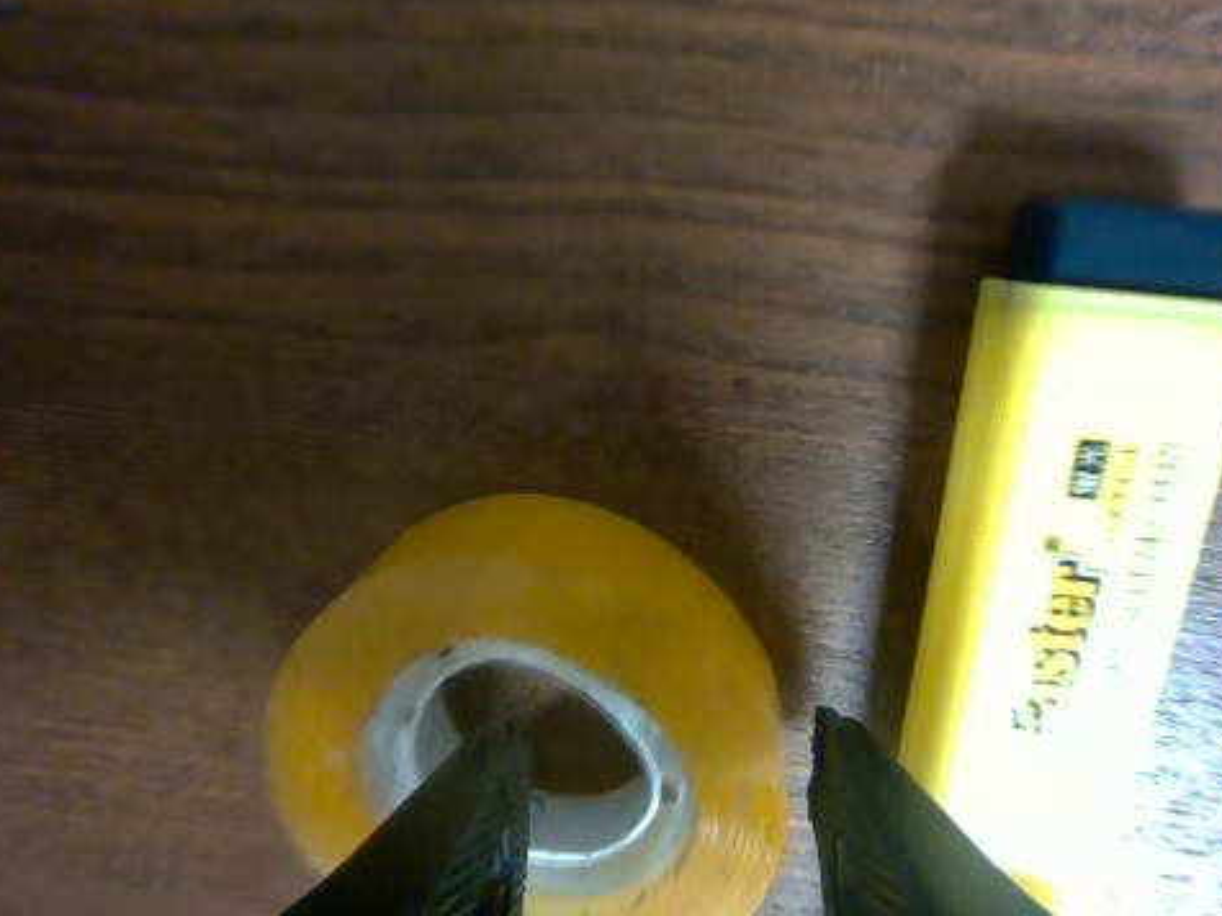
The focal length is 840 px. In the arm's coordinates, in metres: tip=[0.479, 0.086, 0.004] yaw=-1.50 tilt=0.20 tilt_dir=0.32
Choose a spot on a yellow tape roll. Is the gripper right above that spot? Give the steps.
Yellow tape roll: at (634, 621)
Spot straight below the gripper: (672, 756)
Error right in the image ≈ -0.004 m
Error up in the image ≈ 0.019 m
Image right, in the arm's axes = (cos(yaw), sin(yaw)) = (cos(-1.50), sin(-1.50)) = (0.071, -0.997)
Image up, in the arm's axes = (-sin(yaw), cos(yaw)) = (0.997, 0.071)
Move = error right · image right + error up · image up = -0.004 · (0.071, -0.997) + 0.019 · (0.997, 0.071) = (0.019, 0.005) m
Target = tip + move = (0.479, 0.086) + (0.019, 0.005) = (0.498, 0.091) m
Distance to move = √(0.019² + 0.005²) = 0.01965 m
Lined up (within 0.02 m)? 0.01965 < 0.02, so yes
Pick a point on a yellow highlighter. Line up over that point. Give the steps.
Yellow highlighter: at (1081, 582)
Spot straight below the gripper: (672, 756)
Error right in the image ≈ 0.042 m
Error up in the image ≈ 0.023 m
Image right, in the arm's axes = (cos(yaw), sin(yaw)) = (cos(-1.50), sin(-1.50)) = (0.071, -0.997)
Image up, in the arm's axes = (-sin(yaw), cos(yaw)) = (0.997, 0.071)
Move = error right · image right + error up · image up = 0.042 · (0.071, -0.997) + 0.023 · (0.997, 0.071) = (0.026, -0.040) m
Target = tip + move = (0.479, 0.086) + (0.026, -0.040) = (0.505, 0.046) m
Distance to move = √(0.026² + (-0.040)²) = 0.048 m
Lined up before moving (within 0.02 m)? 0.048 ≥ 0.02, so no
